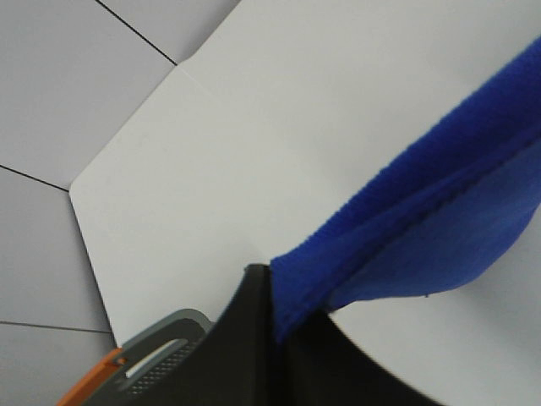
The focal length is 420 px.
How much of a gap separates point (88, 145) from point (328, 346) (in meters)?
0.969

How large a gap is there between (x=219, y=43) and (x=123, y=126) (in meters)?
0.291

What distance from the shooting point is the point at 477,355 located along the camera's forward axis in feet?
1.475

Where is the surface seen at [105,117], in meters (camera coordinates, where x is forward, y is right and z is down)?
(0.925, -0.360, -0.147)

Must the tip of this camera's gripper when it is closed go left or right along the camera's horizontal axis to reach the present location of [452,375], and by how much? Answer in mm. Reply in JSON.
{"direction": "right", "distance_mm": 198}

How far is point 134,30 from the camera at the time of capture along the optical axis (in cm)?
84.2

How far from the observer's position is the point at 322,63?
714 mm

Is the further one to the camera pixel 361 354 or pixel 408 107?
pixel 408 107

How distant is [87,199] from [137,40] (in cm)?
36.4

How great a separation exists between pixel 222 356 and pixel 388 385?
2.8cm

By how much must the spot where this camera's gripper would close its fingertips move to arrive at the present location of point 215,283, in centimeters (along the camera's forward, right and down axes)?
(54.5, -8.4, 12.6)

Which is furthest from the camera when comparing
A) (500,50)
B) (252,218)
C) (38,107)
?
(38,107)

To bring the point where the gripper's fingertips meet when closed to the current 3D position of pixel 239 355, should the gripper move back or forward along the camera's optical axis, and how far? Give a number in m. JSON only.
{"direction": "back", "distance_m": 0.048}

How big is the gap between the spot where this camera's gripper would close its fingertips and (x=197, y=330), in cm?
37.1

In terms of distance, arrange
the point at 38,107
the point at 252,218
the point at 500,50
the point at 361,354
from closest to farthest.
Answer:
1. the point at 361,354
2. the point at 500,50
3. the point at 252,218
4. the point at 38,107

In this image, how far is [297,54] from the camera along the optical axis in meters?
0.754

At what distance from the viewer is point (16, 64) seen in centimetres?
76.5

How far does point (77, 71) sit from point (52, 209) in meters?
0.297

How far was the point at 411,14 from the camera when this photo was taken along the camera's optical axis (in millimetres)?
651

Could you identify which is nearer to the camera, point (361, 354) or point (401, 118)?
point (361, 354)

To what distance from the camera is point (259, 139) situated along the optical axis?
0.728 metres

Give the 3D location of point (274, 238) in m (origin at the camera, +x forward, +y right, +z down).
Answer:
(0.639, 0.008, 0.082)

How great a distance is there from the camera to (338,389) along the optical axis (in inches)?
2.45

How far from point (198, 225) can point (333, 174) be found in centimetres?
26.1

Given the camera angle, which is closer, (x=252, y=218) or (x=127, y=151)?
(x=252, y=218)

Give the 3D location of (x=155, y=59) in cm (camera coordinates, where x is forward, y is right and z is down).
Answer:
(90.5, -24.5, -27.0)

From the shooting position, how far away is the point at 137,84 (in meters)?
0.917
